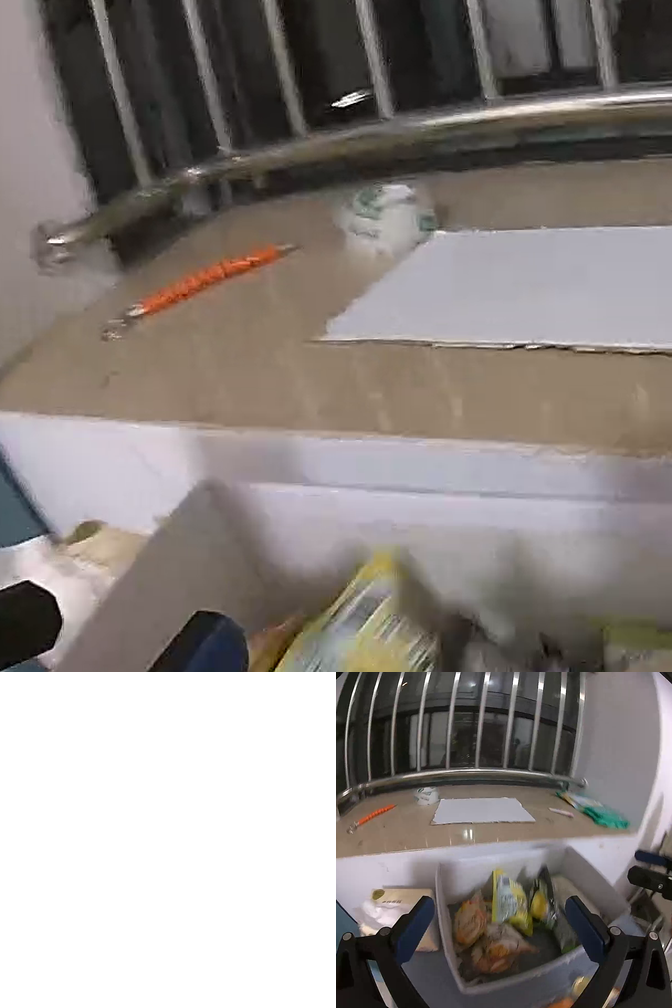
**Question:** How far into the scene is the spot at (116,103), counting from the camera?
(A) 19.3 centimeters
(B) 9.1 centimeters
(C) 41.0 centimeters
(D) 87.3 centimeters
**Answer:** (D) 87.3 centimeters

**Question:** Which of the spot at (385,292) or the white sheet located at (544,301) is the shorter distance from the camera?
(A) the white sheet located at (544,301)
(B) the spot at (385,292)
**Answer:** (A) the white sheet located at (544,301)

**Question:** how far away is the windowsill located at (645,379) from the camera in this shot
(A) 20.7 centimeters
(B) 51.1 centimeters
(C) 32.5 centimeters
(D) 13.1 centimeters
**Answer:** (C) 32.5 centimeters

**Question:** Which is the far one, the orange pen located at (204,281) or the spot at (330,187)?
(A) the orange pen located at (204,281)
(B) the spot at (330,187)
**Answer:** (B) the spot at (330,187)

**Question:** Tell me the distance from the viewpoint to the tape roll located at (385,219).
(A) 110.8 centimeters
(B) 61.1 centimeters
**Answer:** (B) 61.1 centimeters

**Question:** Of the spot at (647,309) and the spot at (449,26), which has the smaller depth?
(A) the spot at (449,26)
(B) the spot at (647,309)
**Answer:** (B) the spot at (647,309)

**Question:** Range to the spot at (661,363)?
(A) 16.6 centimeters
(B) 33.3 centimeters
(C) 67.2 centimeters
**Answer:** (B) 33.3 centimeters

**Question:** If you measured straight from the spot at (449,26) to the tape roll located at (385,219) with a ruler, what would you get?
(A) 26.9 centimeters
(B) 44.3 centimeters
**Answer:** (A) 26.9 centimeters

